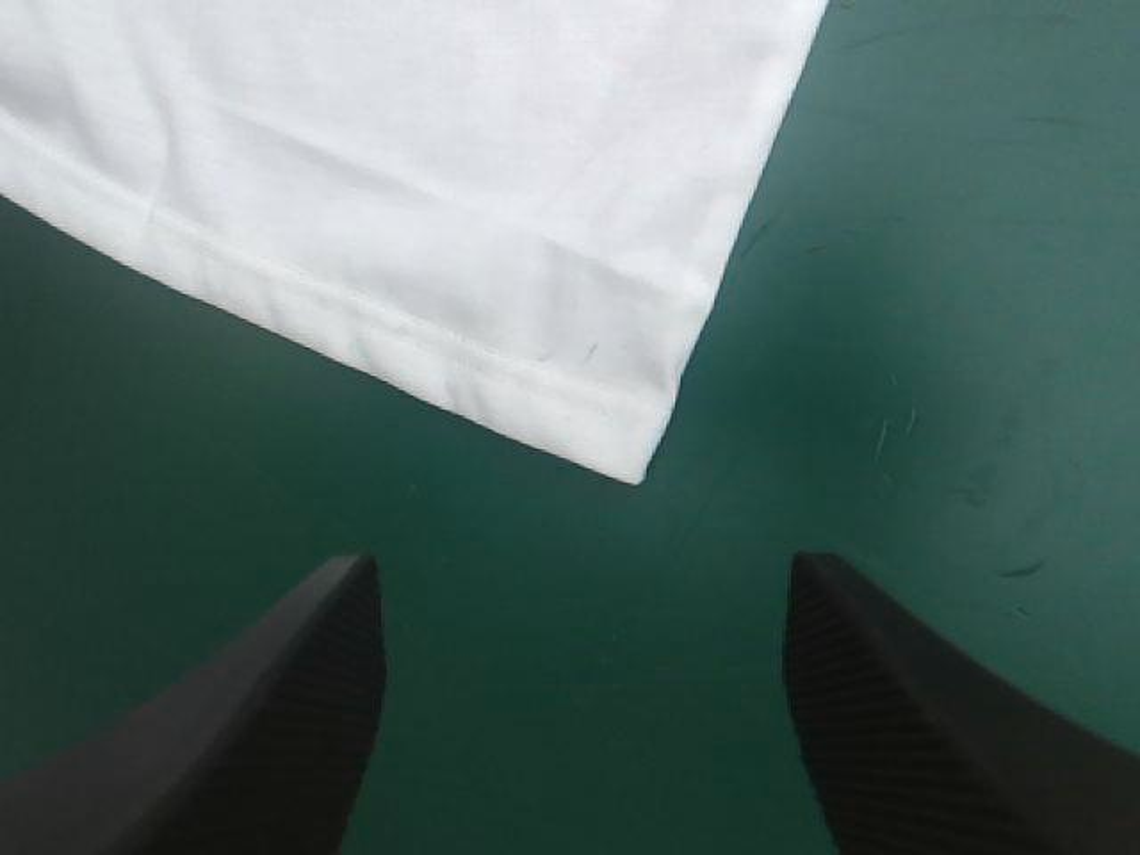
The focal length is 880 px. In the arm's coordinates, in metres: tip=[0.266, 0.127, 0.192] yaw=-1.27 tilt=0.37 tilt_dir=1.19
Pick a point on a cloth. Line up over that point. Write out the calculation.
Cloth: at (481, 200)
Spot straight below the gripper: (698, 453)
Gap right in the image ≈ -0.059 m
Gap up in the image ≈ 0.065 m
Image right, in the arm's axes = (cos(yaw), sin(yaw)) = (cos(-1.27), sin(-1.27)) = (0.296, -0.955)
Image up, in the arm's axes = (-sin(yaw), cos(yaw)) = (0.955, 0.296)
Move = gap right × image right + gap up × image up = -0.059 × (0.296, -0.955) + 0.065 × (0.955, 0.296) = (0.045, 0.076) m
Goal = tip + move = (0.266, 0.127) + (0.045, 0.076) = (0.311, 0.203) m
Length of the move = √(0.045² + 0.076²) = 0.088 m
Already lined up (within 0.02 m)? 0.088 ≥ 0.02, so no
